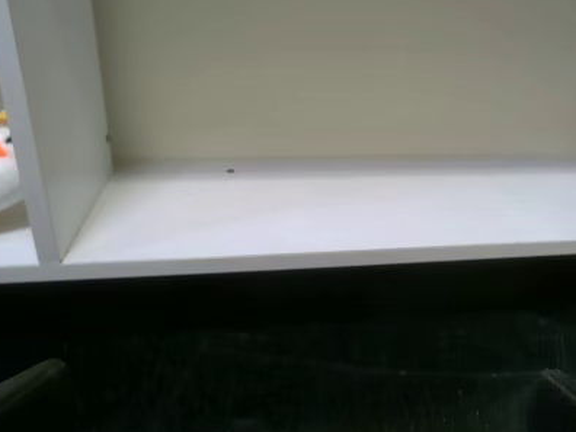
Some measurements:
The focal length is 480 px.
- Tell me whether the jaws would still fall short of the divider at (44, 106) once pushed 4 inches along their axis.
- Yes
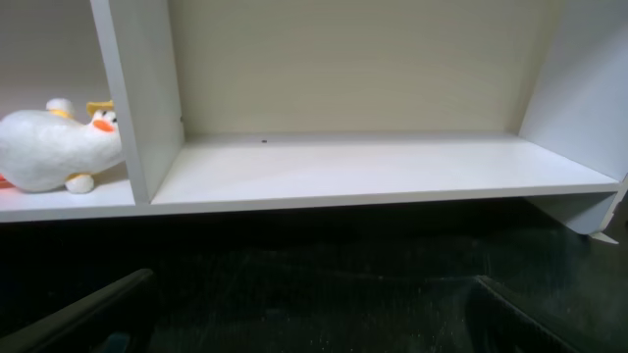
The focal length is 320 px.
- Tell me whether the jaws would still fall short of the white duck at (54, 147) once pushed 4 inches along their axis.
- Yes
